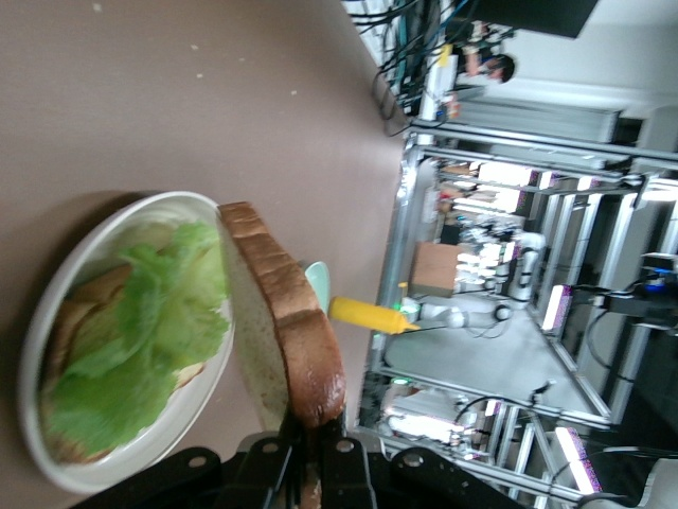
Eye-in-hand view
(1) Check: the spot at (x=484, y=388) nearer than 2000 mm to camera? (yes/no)
Solution: No
(2) How distant is the spot at (x=350, y=80) from the spot at (x=313, y=127) in mm?
Solution: It's about 179 mm.
(3) Camera distance of the spot at (x=214, y=409) in mm?
Solution: Roughly 438 mm from the viewpoint.
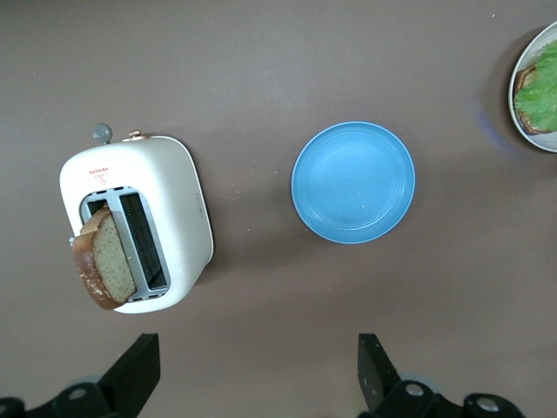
(4) Check: the spot at (x=271, y=334) nearer than 1000 mm to camera? (yes/no)
Solution: Yes
(5) How distant is the spot at (x=122, y=404) from the spot at (x=142, y=345) in mm?
Solution: It's about 23 mm.
(6) Camera distance of the spot at (x=63, y=375) in mm?
Solution: Roughly 665 mm from the viewpoint.
